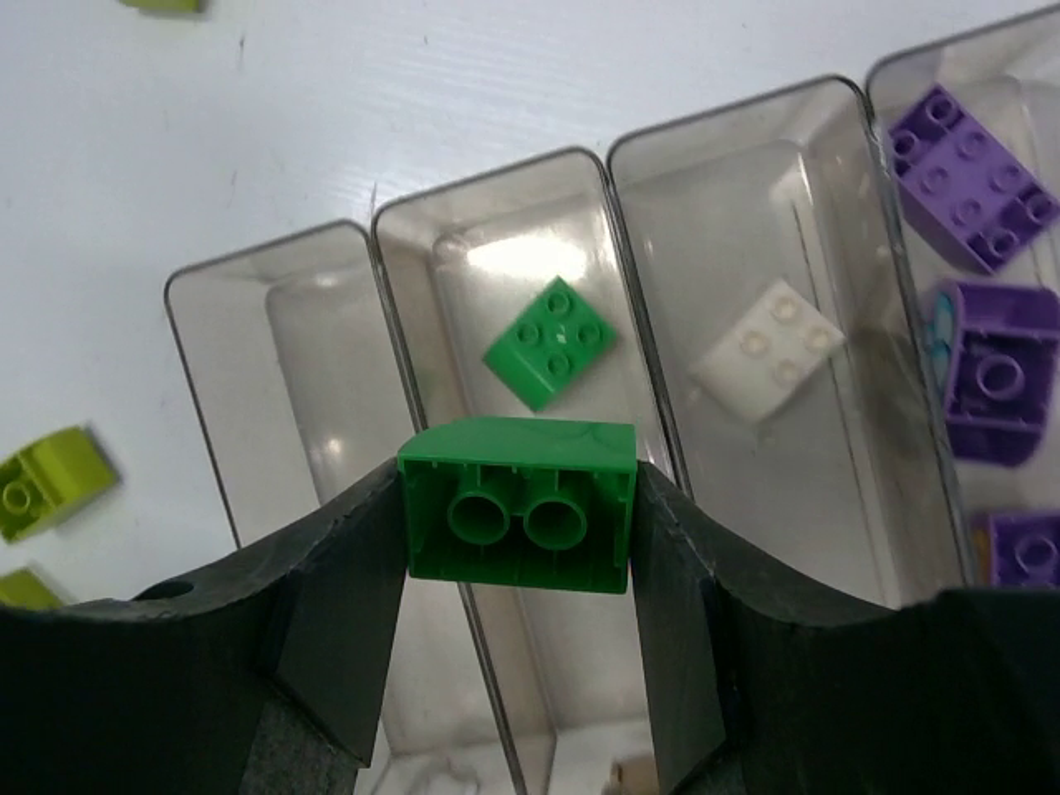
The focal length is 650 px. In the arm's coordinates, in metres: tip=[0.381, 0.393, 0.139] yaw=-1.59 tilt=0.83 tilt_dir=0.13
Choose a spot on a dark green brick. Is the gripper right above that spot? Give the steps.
Dark green brick: pixel (519, 505)
Going straight down, the gripper lands at: (520, 474)
Offset right in the picture ≈ 0.003 m
Offset up in the picture ≈ -0.004 m
Picture right, in the arm's axes = (cos(yaw), sin(yaw)) = (cos(-1.59), sin(-1.59)) = (-0.019, -1.000)
Picture up, in the arm's axes = (-sin(yaw), cos(yaw)) = (1.000, -0.019)
Move = offset right * picture right + offset up * picture up = 0.003 * (-0.019, -1.000) + (-0.004) * (1.000, -0.019) = (-0.004, -0.003) m
New position = tip + move = (0.381, 0.393) + (-0.004, -0.003) = (0.377, 0.390) m
Length of the move = sqrt((-0.004)^2 + (-0.003)^2) = 0.005 m
Lined up (within 0.02 m)? 0.005 < 0.02, so yes
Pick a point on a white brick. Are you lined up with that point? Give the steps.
White brick: pixel (764, 348)
Going straight down, the gripper lands at: (520, 474)
Offset right in the picture ≈ 0.068 m
Offset up in the picture ≈ 0.029 m
Picture right, in the arm's axes = (cos(yaw), sin(yaw)) = (cos(-1.59), sin(-1.59)) = (-0.019, -1.000)
Picture up, in the arm's axes = (-sin(yaw), cos(yaw)) = (1.000, -0.019)
Move = offset right * picture right + offset up * picture up = 0.068 * (-0.019, -1.000) + 0.029 * (1.000, -0.019) = (0.028, -0.069) m
New position = tip + move = (0.381, 0.393) + (0.028, -0.069) = (0.409, 0.324) m
Length of the move = sqrt(0.028^2 + (-0.069)^2) = 0.074 m
Lined up (within 0.02 m)? 0.074 >= 0.02, so no
